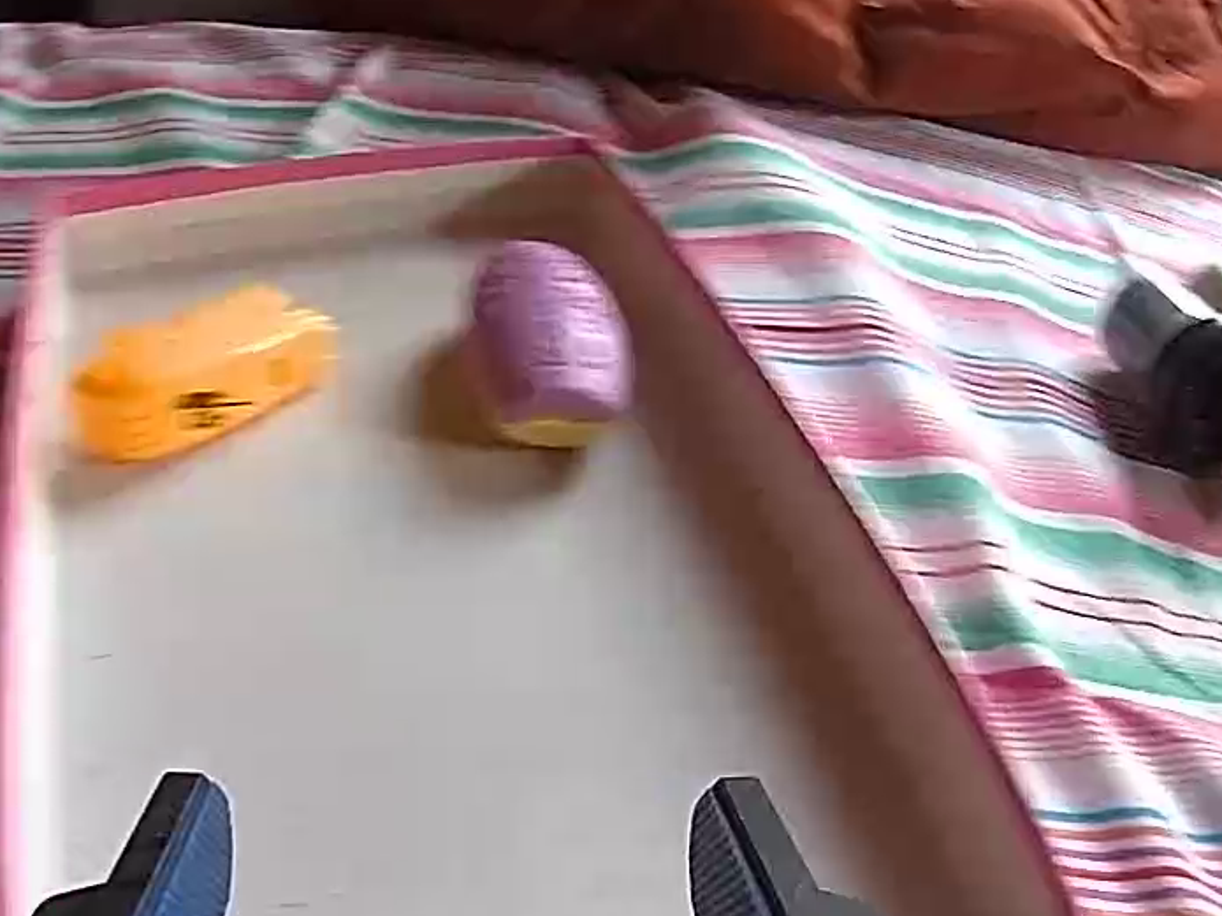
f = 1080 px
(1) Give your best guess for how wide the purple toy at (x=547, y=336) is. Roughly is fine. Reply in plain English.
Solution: About 0.04 metres, judging by the image.
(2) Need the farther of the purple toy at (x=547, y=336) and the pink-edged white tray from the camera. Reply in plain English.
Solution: The purple toy is more distant.
